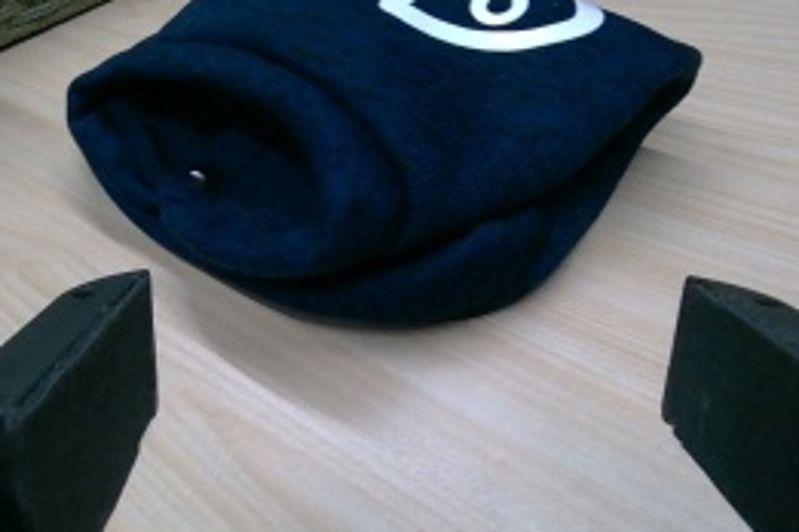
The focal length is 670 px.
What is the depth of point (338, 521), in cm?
15.7
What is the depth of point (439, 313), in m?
0.19
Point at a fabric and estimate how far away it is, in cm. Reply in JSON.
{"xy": [365, 129], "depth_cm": 18.9}
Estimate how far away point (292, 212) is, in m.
0.20
